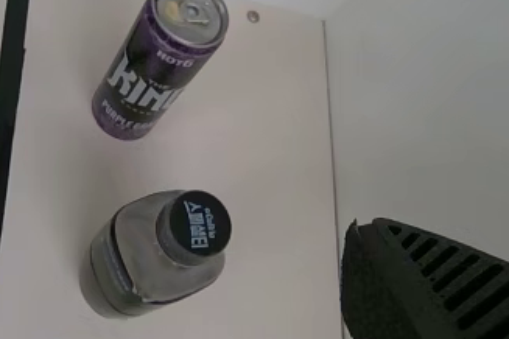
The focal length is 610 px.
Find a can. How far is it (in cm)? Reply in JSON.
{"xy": [182, 22], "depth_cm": 39.5}
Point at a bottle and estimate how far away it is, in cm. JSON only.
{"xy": [157, 254], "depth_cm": 34.9}
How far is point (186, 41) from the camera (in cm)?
39.2
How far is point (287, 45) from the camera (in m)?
0.626
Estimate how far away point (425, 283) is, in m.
0.091
